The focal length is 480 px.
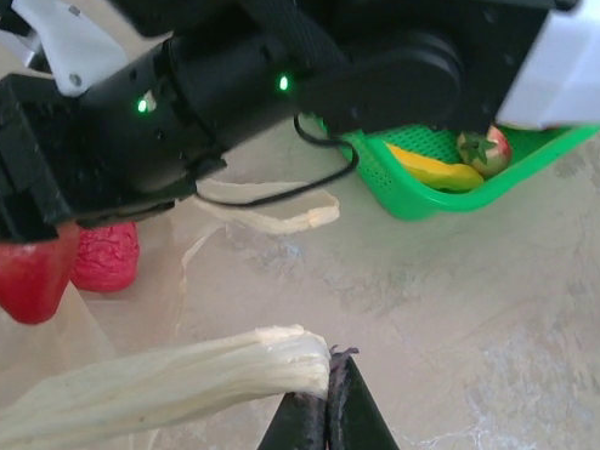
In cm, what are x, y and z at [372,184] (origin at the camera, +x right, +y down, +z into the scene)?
(7.4, -4.1, 47.8)

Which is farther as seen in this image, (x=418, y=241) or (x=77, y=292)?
(x=418, y=241)

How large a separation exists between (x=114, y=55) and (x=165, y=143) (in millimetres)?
68

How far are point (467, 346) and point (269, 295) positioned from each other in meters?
0.191

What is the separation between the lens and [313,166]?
1.635 feet

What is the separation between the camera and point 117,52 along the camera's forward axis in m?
0.238

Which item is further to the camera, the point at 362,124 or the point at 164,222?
the point at 164,222

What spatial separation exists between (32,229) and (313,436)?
18.5 cm

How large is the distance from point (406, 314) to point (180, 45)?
33.2 cm

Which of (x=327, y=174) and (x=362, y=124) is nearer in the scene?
(x=362, y=124)

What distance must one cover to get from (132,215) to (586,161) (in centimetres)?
57.4

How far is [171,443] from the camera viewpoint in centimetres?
35.6

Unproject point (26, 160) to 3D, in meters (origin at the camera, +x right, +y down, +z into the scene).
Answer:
(-0.112, -0.026, 0.196)

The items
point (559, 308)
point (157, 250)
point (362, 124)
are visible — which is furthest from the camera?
point (559, 308)

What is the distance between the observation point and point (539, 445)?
0.408 meters

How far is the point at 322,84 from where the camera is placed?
0.156 m

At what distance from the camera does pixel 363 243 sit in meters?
0.467

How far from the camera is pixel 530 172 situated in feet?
1.395

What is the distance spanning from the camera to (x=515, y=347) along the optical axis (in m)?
0.447

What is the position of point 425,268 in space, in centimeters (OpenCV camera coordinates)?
(12.5, 4.3, 46.8)

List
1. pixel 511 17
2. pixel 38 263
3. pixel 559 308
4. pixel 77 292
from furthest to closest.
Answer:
pixel 559 308, pixel 77 292, pixel 38 263, pixel 511 17

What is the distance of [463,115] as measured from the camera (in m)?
0.170

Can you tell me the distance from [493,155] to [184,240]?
32.6 cm
